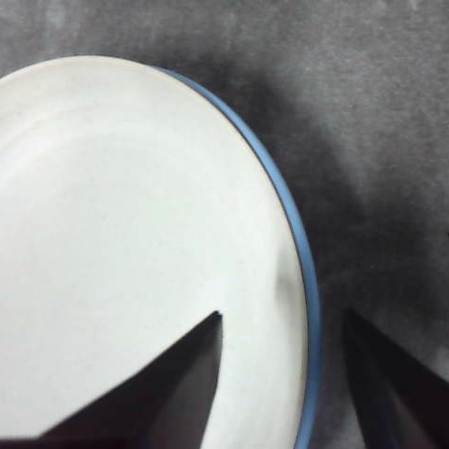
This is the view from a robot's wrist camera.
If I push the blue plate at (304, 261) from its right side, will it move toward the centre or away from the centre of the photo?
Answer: Toward the centre
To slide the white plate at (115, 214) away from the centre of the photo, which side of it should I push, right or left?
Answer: Right
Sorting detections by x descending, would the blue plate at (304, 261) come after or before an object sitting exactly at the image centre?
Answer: Before
